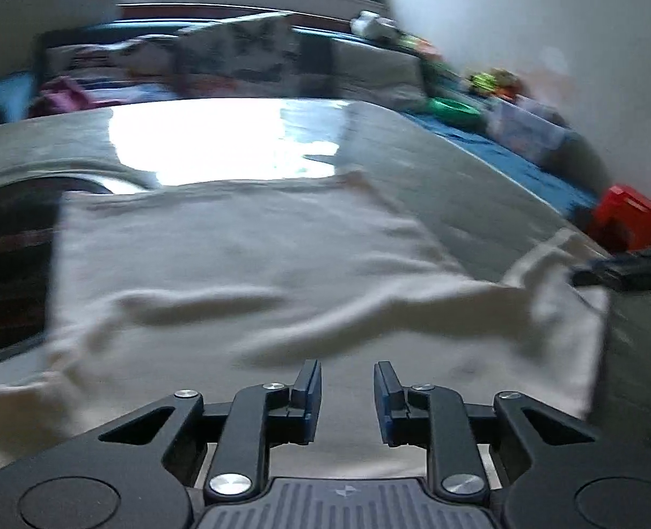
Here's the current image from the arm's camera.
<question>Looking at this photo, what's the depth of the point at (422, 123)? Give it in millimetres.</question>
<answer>1933</answer>
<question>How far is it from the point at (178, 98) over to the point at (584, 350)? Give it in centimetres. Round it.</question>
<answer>184</answer>
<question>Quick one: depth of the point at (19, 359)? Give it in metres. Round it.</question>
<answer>0.17</answer>
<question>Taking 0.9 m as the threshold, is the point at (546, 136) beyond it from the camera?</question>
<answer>Yep</answer>
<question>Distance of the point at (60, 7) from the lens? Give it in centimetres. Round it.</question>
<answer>124</answer>
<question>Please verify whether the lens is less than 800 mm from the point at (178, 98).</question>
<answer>Nope</answer>
